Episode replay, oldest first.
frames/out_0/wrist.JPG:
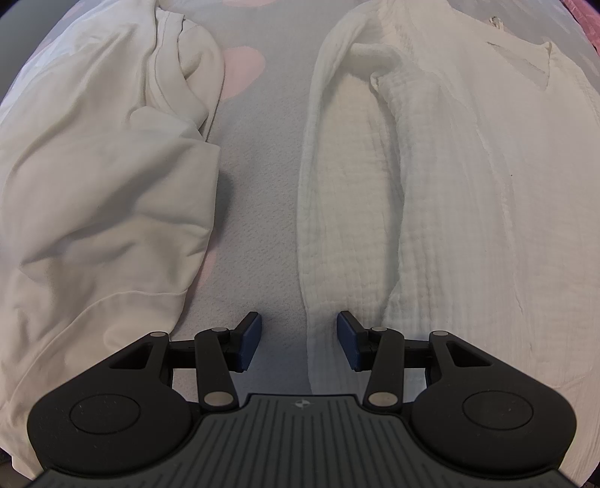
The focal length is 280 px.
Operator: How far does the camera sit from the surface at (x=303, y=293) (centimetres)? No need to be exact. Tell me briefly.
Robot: Close to 16 centimeters.
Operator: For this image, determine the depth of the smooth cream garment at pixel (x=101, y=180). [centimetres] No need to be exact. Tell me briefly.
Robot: 11 centimeters from the camera.
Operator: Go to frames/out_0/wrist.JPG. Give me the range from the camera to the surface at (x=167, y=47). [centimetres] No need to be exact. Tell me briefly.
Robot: 19 centimeters, roughly.
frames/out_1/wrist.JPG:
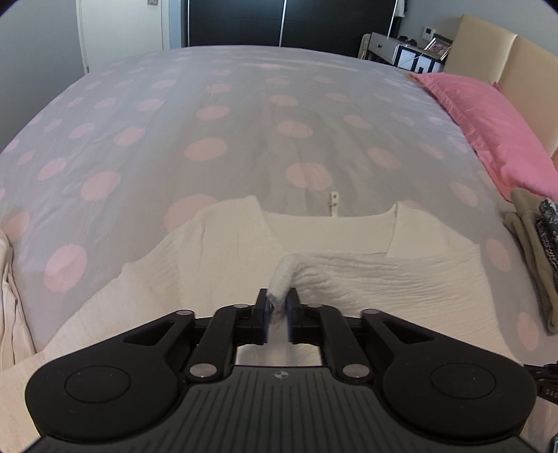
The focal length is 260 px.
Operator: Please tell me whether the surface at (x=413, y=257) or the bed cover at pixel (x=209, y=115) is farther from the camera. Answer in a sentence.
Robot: The bed cover at pixel (x=209, y=115) is further.
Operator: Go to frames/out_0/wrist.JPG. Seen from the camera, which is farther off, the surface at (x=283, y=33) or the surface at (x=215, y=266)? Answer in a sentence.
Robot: The surface at (x=283, y=33) is farther.
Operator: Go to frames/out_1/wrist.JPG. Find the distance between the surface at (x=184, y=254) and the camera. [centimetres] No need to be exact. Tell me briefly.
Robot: Roughly 28 centimeters.
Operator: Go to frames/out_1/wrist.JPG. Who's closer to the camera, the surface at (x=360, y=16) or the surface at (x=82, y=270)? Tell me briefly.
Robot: Going with the surface at (x=82, y=270).
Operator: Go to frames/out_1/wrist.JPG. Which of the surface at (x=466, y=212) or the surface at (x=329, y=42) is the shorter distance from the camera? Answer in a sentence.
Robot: The surface at (x=466, y=212) is closer to the camera.
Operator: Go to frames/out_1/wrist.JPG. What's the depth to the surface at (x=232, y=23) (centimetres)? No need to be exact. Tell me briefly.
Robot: Around 157 centimeters.
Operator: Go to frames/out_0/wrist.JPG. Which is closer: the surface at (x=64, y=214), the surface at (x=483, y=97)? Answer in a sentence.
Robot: That would be the surface at (x=64, y=214).
